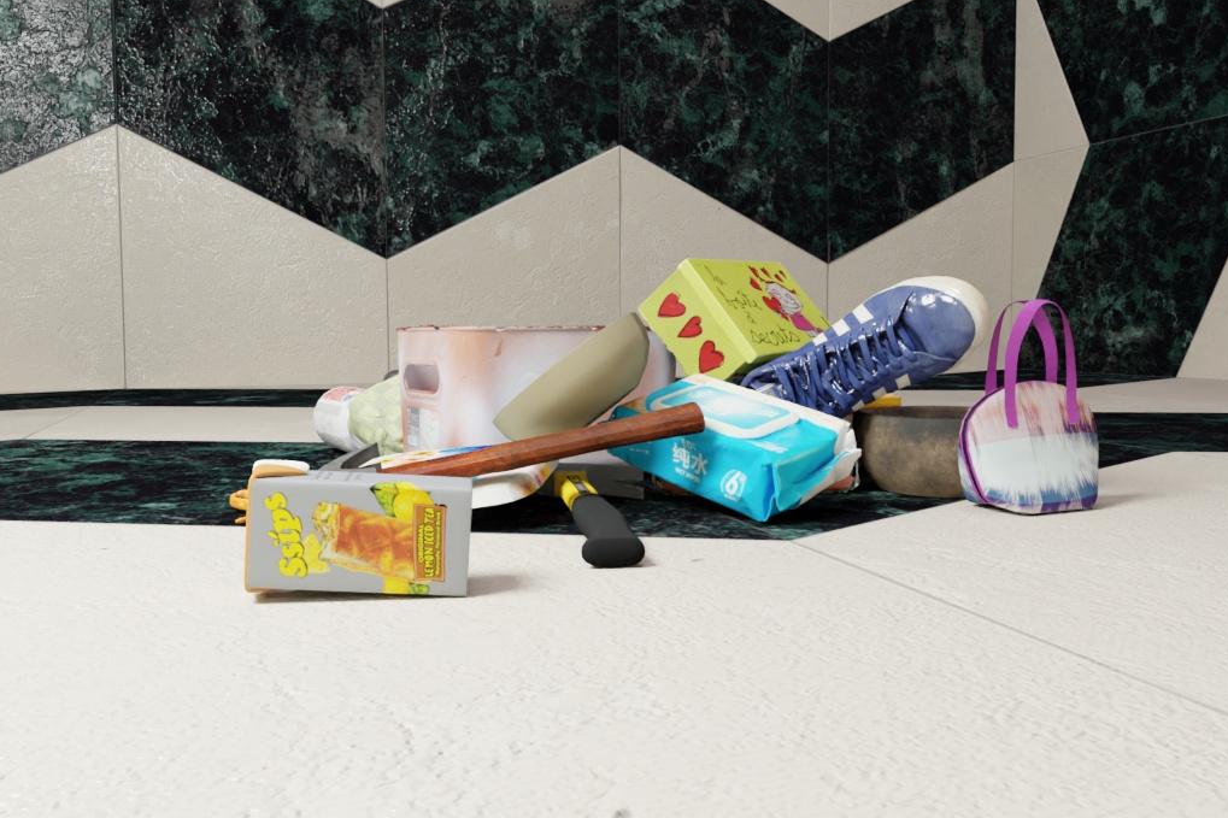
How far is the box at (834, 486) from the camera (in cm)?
100.2
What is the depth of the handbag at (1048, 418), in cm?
90.4
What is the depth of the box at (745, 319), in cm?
111.2
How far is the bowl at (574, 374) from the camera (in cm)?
92.6
